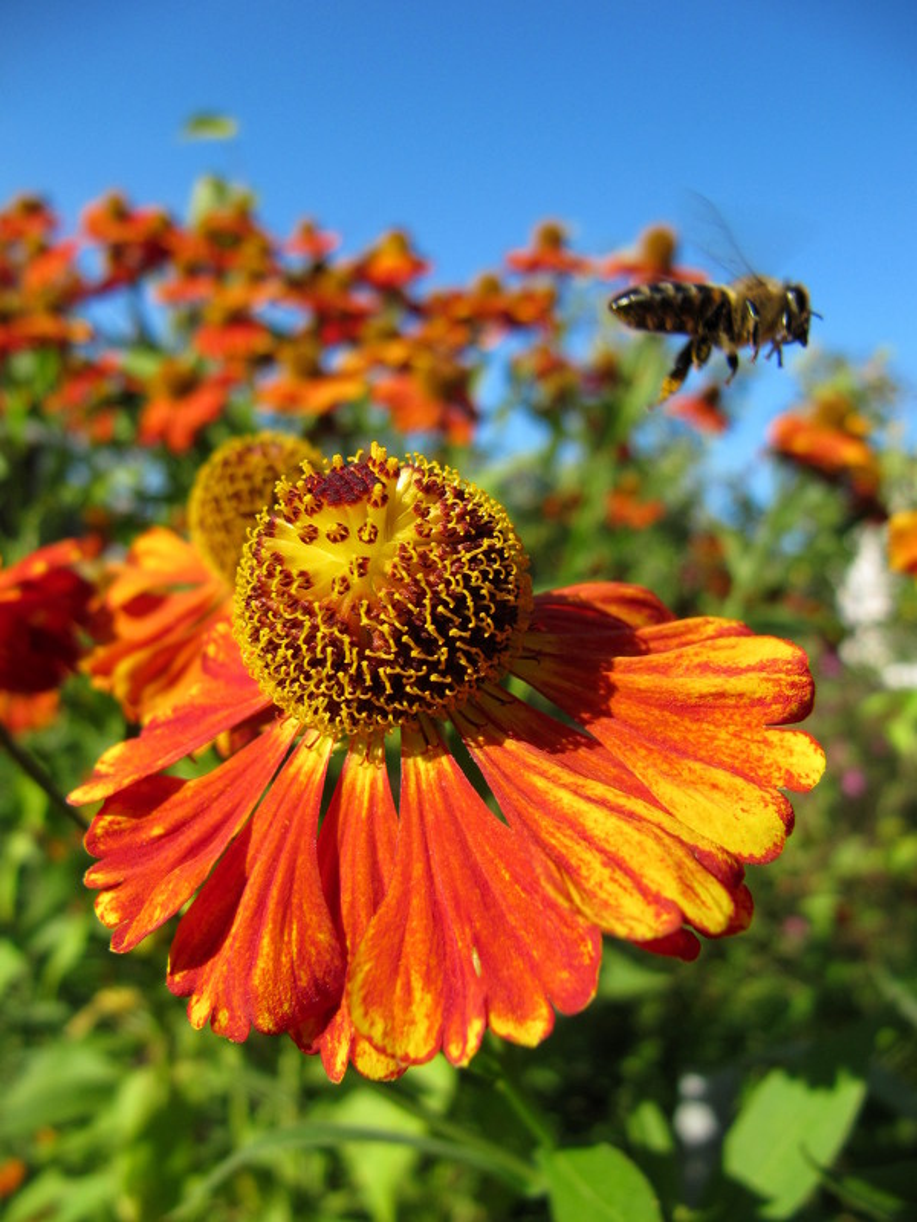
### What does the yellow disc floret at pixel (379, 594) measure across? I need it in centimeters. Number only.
1.8

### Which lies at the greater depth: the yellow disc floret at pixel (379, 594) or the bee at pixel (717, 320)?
bee

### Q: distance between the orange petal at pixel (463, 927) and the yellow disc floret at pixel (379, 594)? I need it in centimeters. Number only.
2.1

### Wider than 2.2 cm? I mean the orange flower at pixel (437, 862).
Yes.

